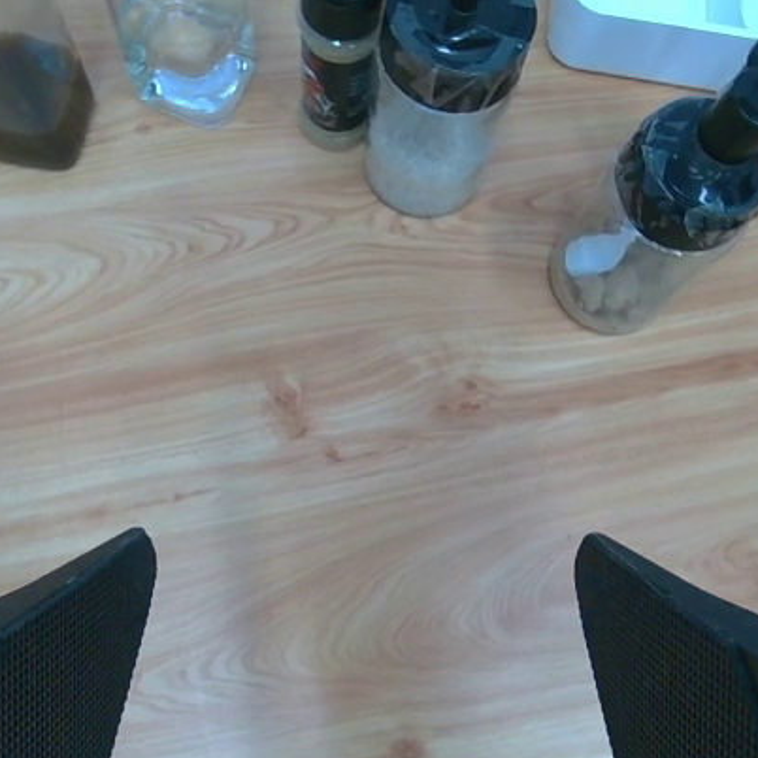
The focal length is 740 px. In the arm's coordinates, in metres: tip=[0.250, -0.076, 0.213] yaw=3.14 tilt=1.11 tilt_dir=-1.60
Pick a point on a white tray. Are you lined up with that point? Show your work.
White tray: pixel (681, 40)
Going straight down, the gripper lands at: (342, 601)
Gap right in the image ~ 0.173 m
Gap up in the image ~ 0.288 m
Image right, in the arm's axes = (cos(yaw), sin(yaw)) = (cos(3.14), sin(3.14)) = (-1.000, 0.002)
Image up, in the arm's axes = (-sin(yaw), cos(yaw)) = (-0.002, -1.000)
Move = gap right * image right + gap up * image up = 0.173 * (-1.000, 0.002) + 0.288 * (-0.002, -1.000) = (-0.174, -0.288) m
New position = tip + move = (0.250, -0.076) + (-0.174, -0.288) = (0.076, -0.364) m
Length of the move = sqrt((-0.174)**2 + (-0.288)**2) = 0.336 m
Lined up (within 0.02 m)? 0.336 >= 0.02, so no
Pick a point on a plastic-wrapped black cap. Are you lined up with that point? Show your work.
Plastic-wrapped black cap: pixel (455, 49)
Going straight down, the gripper lands at: (342, 601)
Gap right in the image ~ 0.038 m
Gap up in the image ~ 0.205 m
Image right, in the arm's axes = (cos(yaw), sin(yaw)) = (cos(3.14), sin(3.14)) = (-1.000, 0.002)
Image up, in the arm's axes = (-sin(yaw), cos(yaw)) = (-0.002, -1.000)
Move = gap right * image right + gap up * image up = 0.038 * (-1.000, 0.002) + 0.205 * (-0.002, -1.000) = (-0.038, -0.205) m
New position = tip + move = (0.250, -0.076) + (-0.038, -0.205) = (0.212, -0.281) m
Length of the move = sqrt((-0.038)**2 + (-0.205)**2) = 0.208 m
Lined up (within 0.02 m)? 0.208 >= 0.02, so no
